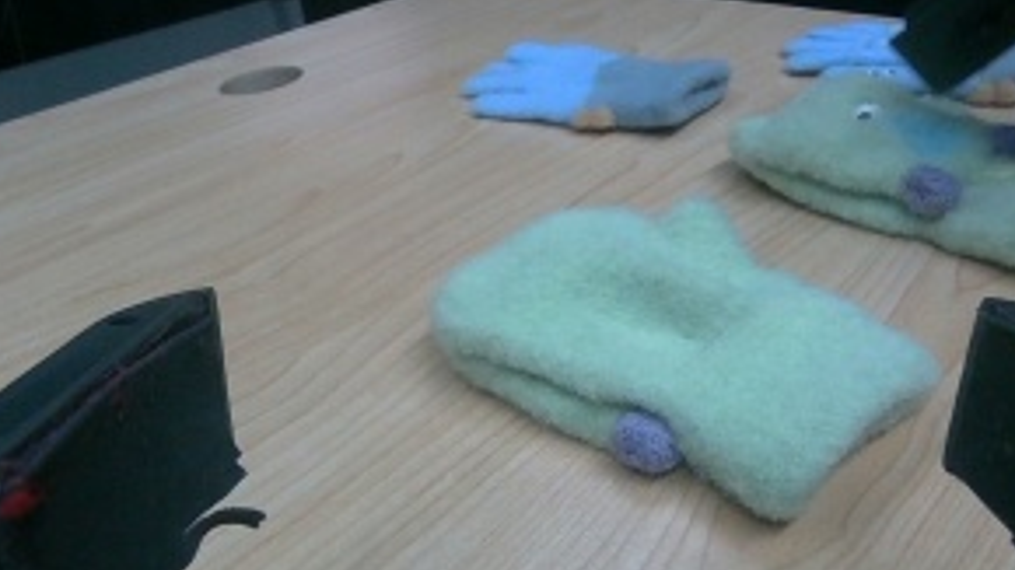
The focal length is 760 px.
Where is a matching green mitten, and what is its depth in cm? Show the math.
Location: (663, 347)
Endpoints: (501, 245), (865, 439)
Span in pixels = sqrt((865 - 501)^2 + (439 - 245)^2) = 412 px
Real span: about 10.2 cm
Distance = focal length * real span / span in pixels = 760 * 10.2 / 412 = 18.8 cm
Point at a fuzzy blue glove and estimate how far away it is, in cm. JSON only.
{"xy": [575, 85], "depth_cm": 35.3}
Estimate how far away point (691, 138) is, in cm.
31.7
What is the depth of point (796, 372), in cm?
16.6
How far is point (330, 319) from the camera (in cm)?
23.4
